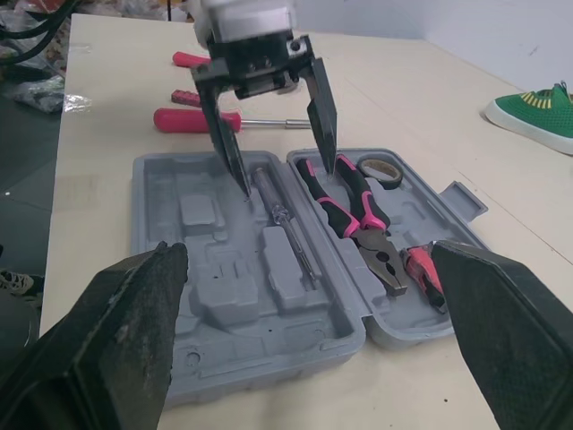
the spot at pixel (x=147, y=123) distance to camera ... 364 mm.
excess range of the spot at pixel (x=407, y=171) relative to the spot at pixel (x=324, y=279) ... 116 mm.
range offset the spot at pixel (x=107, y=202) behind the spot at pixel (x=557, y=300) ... 202 mm.
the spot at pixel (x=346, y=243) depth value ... 248 mm.
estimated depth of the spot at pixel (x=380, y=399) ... 185 mm.
